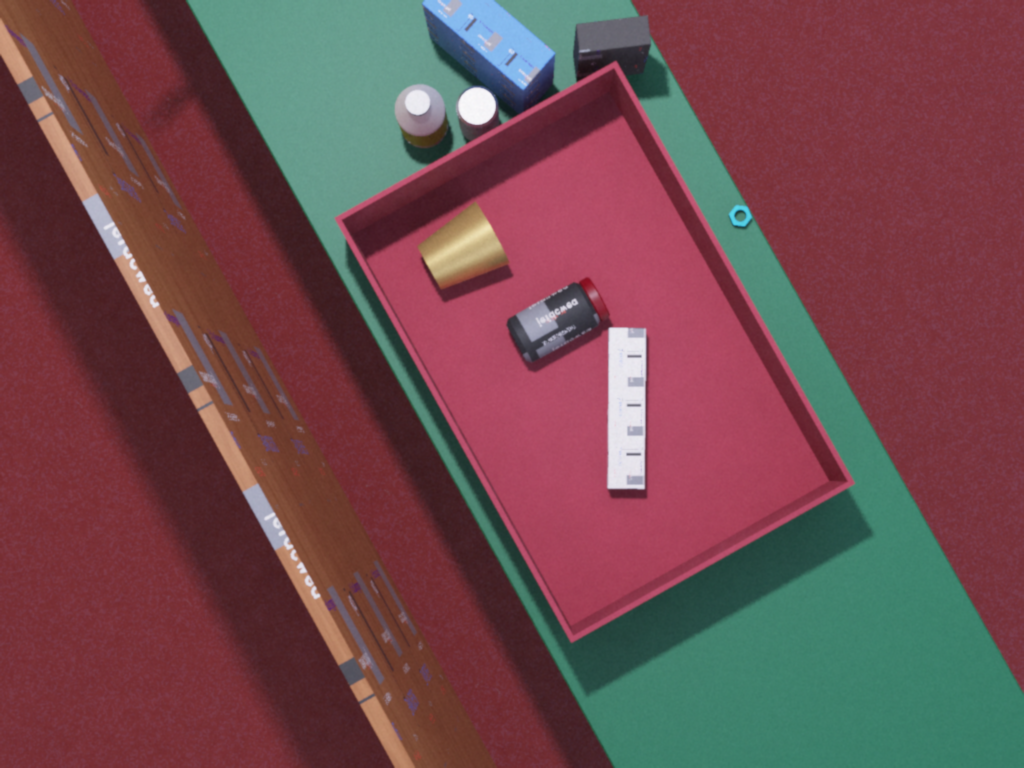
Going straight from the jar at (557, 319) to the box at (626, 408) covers 0.15m.
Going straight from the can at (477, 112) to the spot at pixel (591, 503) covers 0.53m.
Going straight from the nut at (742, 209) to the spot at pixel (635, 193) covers 0.14m.
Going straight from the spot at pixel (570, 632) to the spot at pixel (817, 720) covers 0.39m.
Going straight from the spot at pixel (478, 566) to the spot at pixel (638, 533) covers 0.75m.
